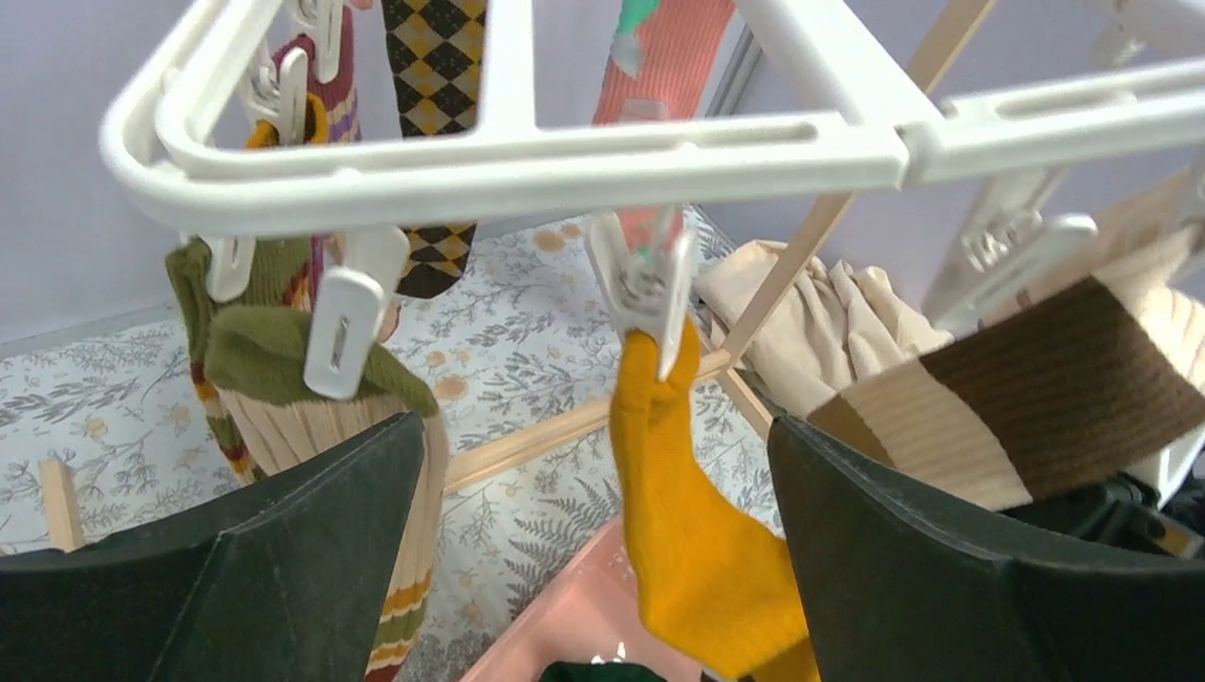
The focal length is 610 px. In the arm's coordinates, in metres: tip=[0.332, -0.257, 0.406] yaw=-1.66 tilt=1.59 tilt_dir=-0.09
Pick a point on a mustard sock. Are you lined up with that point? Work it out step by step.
Mustard sock: at (721, 607)
Spot straight below the gripper: below the picture
Gap right in the picture ≈ 0.076 m
Gap up in the picture ≈ -0.006 m, after correcting for the viewing angle (in raw pixels, the point is above the landing spot)
Picture right, in the arm's axes = (cos(yaw), sin(yaw)) = (cos(-1.66), sin(-1.66)) = (-0.089, -0.996)
Picture up, in the arm's axes = (-sin(yaw), cos(yaw)) = (0.996, -0.089)
Move = gap right · picture right + gap up · picture up = 0.076 · (-0.089, -0.996) + (-0.006) · (0.996, -0.089) = (-0.013, -0.075) m
Goal = tip + move = (0.332, -0.257) + (-0.013, -0.075) = (0.319, -0.332) m
Distance to move = √((-0.013)² + (-0.075)²) = 0.076 m
Lined up (within 0.02 m)? 0.076 ≥ 0.02, so no
